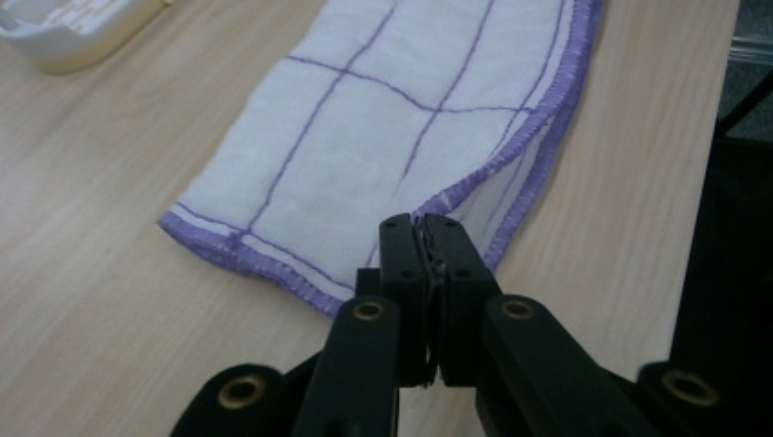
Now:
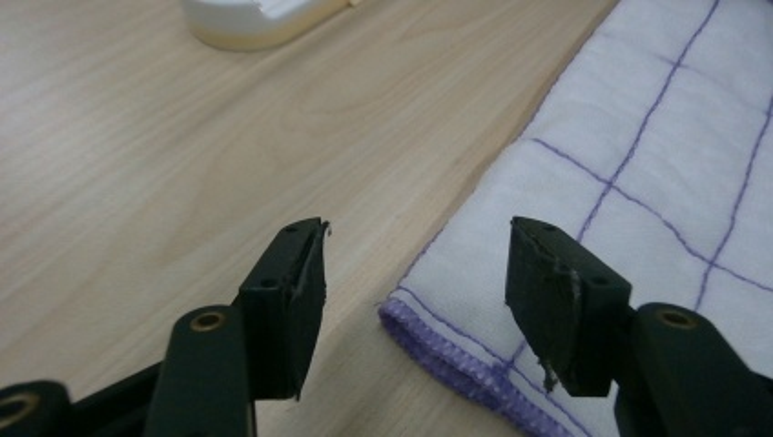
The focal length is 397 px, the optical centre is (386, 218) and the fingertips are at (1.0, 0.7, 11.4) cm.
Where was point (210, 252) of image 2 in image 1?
[49, 227]
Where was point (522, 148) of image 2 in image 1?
[275, 67]
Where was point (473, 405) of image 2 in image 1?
[244, 277]
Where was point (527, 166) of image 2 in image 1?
[276, 79]
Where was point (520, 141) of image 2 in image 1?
[276, 62]
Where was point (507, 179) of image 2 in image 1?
[260, 94]
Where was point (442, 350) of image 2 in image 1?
[194, 236]
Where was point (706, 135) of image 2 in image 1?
[443, 9]
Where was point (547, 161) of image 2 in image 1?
[293, 70]
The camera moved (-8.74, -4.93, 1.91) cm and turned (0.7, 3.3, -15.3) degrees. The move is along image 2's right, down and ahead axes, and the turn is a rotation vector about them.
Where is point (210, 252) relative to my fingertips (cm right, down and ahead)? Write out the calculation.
Match in image 1: (49, 227)
Lens distortion: small
Corrected for the turn = (49, 227) rotated by (-0.7, -3.3, 15.3) degrees = (18, 135)
Shift in x = 18 − 210 = -192 px
Pixels from centre = 18 − 386 = -368 px
Depth = (focal length × move right − pixels from centre × move ahead) / shift = (397 × (-8.74) − (-368) × 1.91) / (-192) = (-3469.78 − (-702.88)) / (-192) = -2766.9 / (-192) = 14.4 cm
Right of the camera = (x − centre x) × depth / focal length = (210 − 386) × 14.4 / 397 = -6.4 cm
Down from the camera = (y − centre y) × depth / focal length = (252 − 218) × 14.4 / 397 = 1.2 cm
Offset = (right, down, depth) − fingertips = (-6.4, 1.2, 14.4) − (1.0, 0.7, 11.4) = (-7.4, 0.5, 3.0) cm
Between the fingers? no
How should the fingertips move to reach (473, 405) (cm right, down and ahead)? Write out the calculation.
Match in image 1: (244, 277)
Lens distortion: small
Corrected for the turn = (244, 277) rotated by (-0.7, -3.3, 15.3) degrees = (206, 240)
Shift in x = 206 − 473 = -267 px
Pixels from centre = 206 − 386 = -180 px
Depth = (focal length × move right − pixels from centre × move ahead) / shift = (397 × (-8.74) − (-180) × 1.91) / (-267) = (-3469.78 − (-343.8)) / (-267) = -3125.98 / (-267) = 11.7 cm
Right of the camera = (x − centre x) × depth / focal length = (473 − 386) × 11.7 / 397 = 2.6 cm
Down from the camera = (y − centre y) × depth / focal length = (405 − 218) × 11.7 / 397 = 5.5 cm
Offset = (right, down, depth) − fingertips = (2.6, 5.5, 11.7) − (1.0, 0.7, 11.4) = (1.6, 4.8, 0.3) cm
Between the fingers? no
